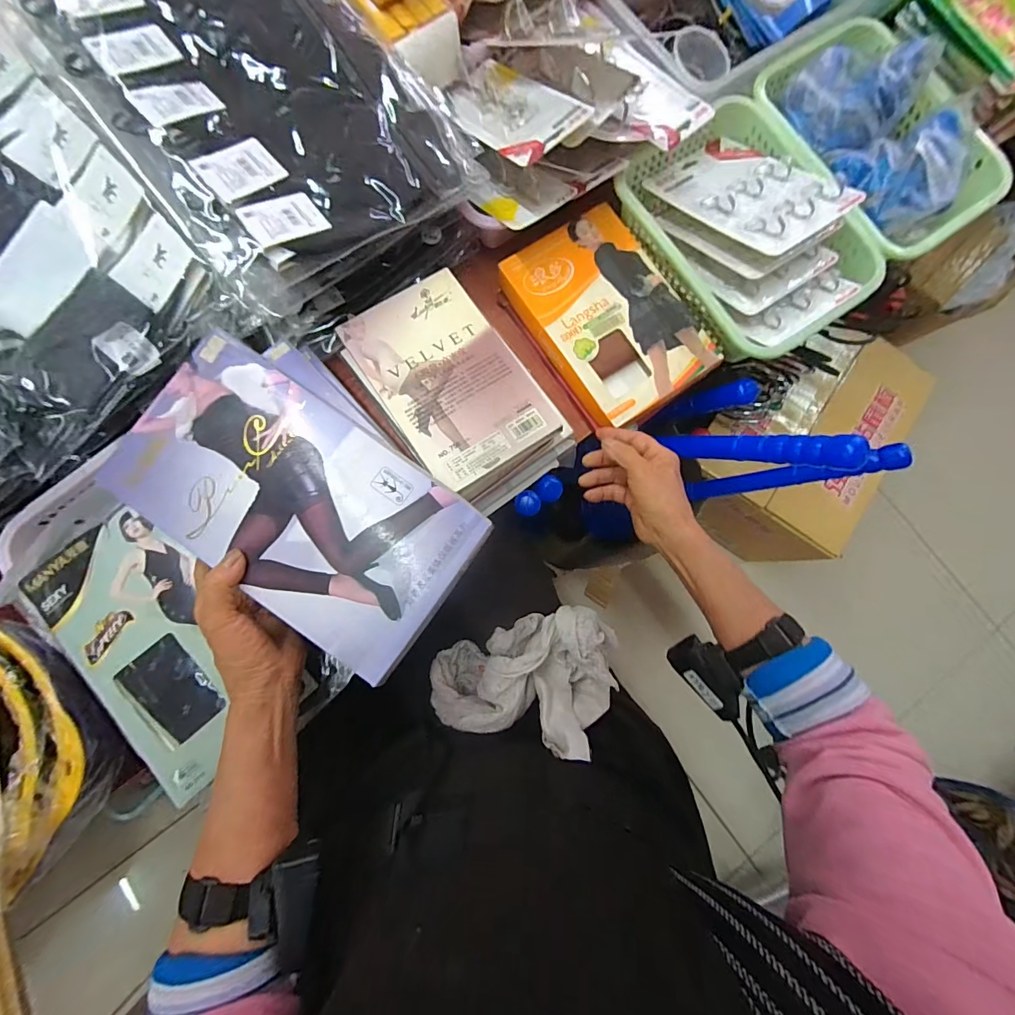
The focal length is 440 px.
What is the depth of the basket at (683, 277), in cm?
53.1
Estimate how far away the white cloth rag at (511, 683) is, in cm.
42.0
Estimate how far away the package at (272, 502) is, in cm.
33.5
